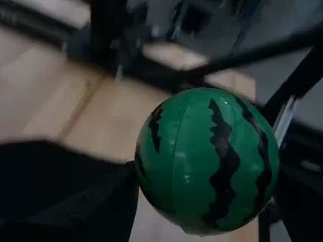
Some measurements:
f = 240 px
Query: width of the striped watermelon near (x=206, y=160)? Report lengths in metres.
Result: 0.057 metres
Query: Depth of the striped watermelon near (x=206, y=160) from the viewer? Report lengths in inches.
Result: 3.2 inches
